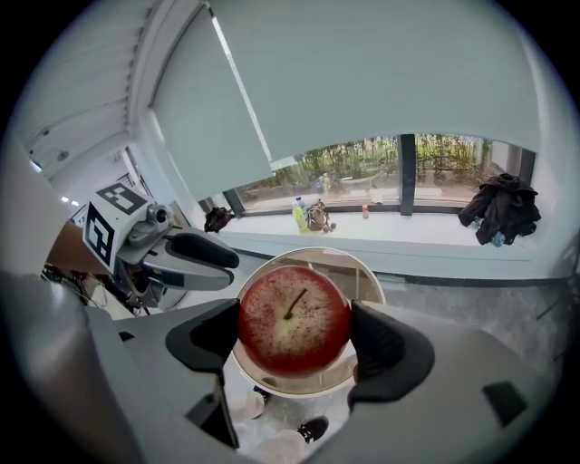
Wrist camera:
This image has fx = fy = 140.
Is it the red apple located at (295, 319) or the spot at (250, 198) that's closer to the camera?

The red apple located at (295, 319)

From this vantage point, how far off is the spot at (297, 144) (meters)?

Approx. 0.808 m

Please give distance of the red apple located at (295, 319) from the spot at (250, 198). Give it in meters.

Approx. 1.752 m

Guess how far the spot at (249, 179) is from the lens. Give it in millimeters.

Approx. 1194 mm

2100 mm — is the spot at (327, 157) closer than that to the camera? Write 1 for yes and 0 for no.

1

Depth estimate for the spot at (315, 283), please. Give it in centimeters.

Approx. 8.3 cm

